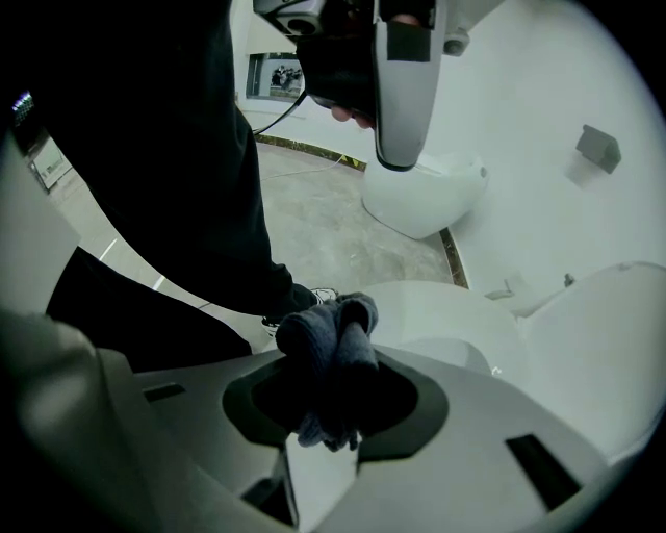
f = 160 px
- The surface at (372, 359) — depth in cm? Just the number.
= 7.0
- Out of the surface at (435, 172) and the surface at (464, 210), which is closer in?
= surface at (435, 172)
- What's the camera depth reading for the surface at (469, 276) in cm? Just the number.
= 75.8
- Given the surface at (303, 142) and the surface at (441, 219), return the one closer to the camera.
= surface at (441, 219)
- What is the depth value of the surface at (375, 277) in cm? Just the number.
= 72.2
